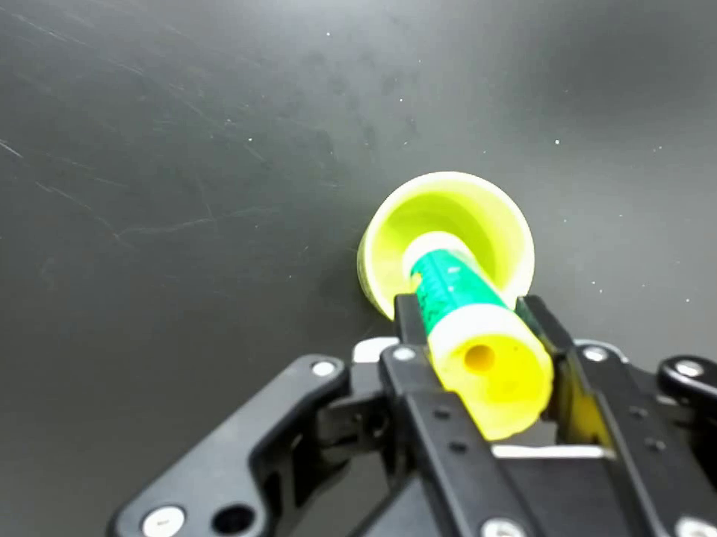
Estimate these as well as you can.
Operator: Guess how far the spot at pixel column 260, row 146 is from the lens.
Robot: About 36.2 cm from the camera.
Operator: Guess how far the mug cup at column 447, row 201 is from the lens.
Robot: About 30.3 cm from the camera.
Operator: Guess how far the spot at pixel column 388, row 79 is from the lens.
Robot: About 36.8 cm from the camera.
